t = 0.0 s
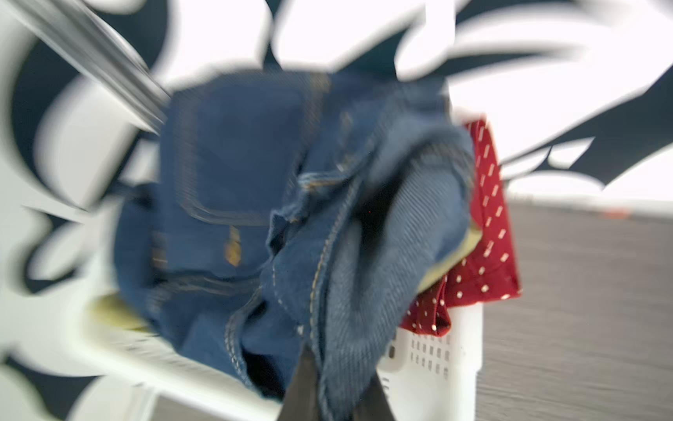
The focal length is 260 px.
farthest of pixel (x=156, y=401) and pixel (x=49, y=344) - pixel (x=156, y=401)
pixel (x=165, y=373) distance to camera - 21.4 cm
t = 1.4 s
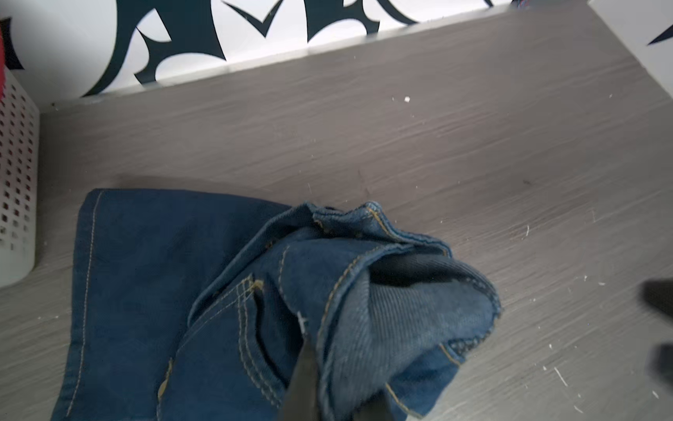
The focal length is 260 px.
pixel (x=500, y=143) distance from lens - 34.6 cm
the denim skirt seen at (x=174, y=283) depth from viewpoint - 24.0 cm
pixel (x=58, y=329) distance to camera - 24.2 cm
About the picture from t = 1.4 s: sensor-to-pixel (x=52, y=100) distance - 31.5 cm
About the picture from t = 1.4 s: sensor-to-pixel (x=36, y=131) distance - 28.8 cm
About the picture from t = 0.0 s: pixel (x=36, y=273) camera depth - 24.1 cm
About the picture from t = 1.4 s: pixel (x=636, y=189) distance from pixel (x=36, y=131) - 72.5 cm
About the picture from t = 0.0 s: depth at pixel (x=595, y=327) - 26.8 cm
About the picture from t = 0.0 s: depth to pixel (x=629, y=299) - 27.3 cm
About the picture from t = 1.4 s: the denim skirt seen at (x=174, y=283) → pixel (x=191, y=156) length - 14.2 cm
